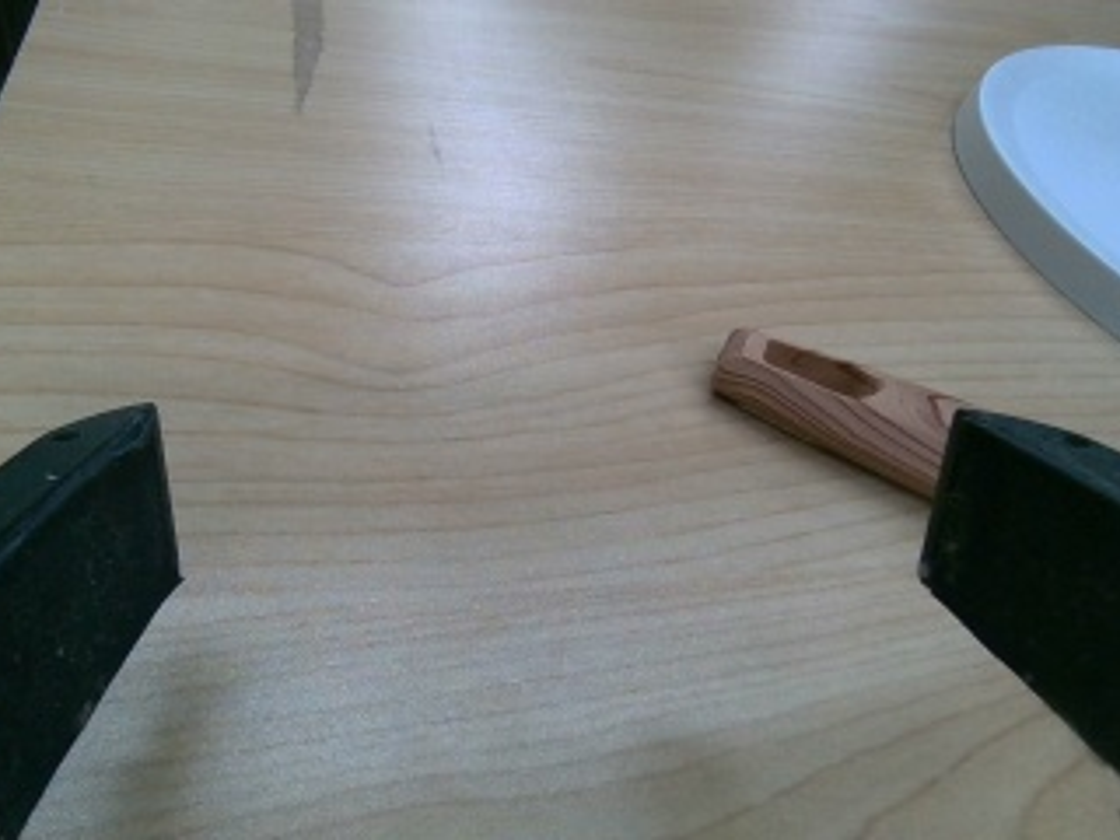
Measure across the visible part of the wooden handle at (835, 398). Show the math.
Actual size ≈ 1.7 cm
Opposite edges: (819, 444), (849, 361)
Size in the image = √((849 - 819)² + (444 - 361)²) = 88 px
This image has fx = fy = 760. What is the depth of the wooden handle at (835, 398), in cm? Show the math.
Distance = focal length × actual size / size in the image = 760 × 1.7 / 88 = 14.7 cm
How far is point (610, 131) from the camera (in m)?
0.214
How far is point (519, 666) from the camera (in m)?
0.114
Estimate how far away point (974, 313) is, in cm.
18.8
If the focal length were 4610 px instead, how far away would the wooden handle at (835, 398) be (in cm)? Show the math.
Distance = focal length × actual size / size in the image = 4610 × 1.7 / 88 = 89.1 cm
